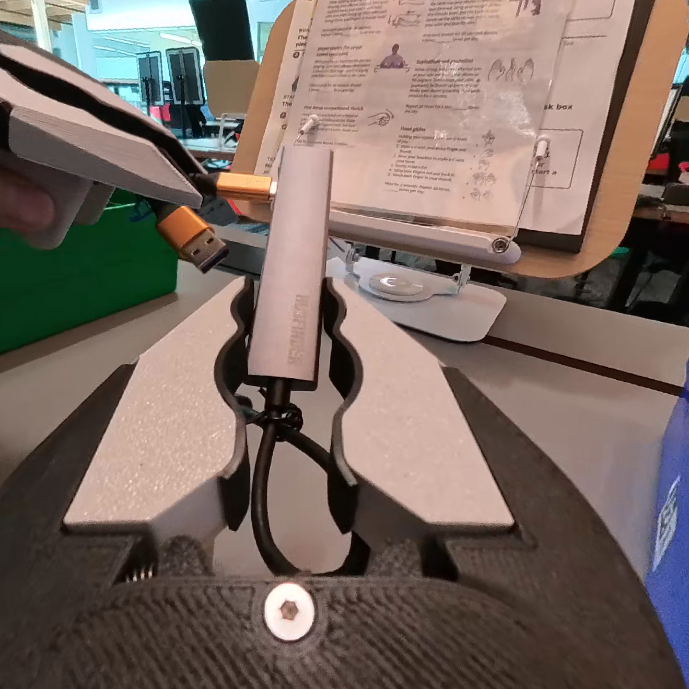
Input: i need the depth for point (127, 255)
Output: around 35.7 cm
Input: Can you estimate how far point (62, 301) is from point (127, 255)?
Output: around 7.0 cm
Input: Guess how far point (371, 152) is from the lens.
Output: around 36.9 cm
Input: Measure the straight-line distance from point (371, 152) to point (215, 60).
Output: around 187.0 cm
